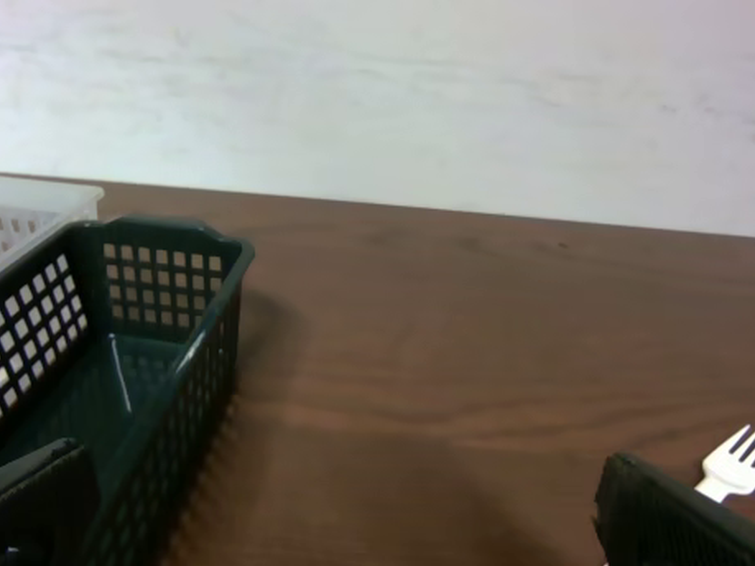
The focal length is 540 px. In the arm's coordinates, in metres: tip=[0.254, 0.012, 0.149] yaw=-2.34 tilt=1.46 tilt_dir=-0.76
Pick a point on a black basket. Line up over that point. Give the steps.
Black basket: at (81, 352)
Going straight down, the gripper lands: below the picture
Offset right in the picture ≈ -0.180 m
Offset up in the picture ≈ 0.224 m
Picture right, in the arm's axes = (cos(yaw), sin(yaw)) = (cos(-2.34), sin(-2.34)) = (-0.696, -0.718)
Picture up, in the arm's axes = (-sin(yaw), cos(yaw)) = (0.718, -0.696)
Move = offset right × picture right + offset up × picture up = -0.180 × (-0.696, -0.718) + 0.224 × (0.718, -0.696) = (0.286, -0.027) m
Target = tip + move = (0.254, 0.012) + (0.286, -0.027) = (0.540, -0.015) m
Distance to move = √(0.286² + (-0.027)²) = 0.287 m
Lined up already (within 0.02 m)? 0.287 ≥ 0.02, so no
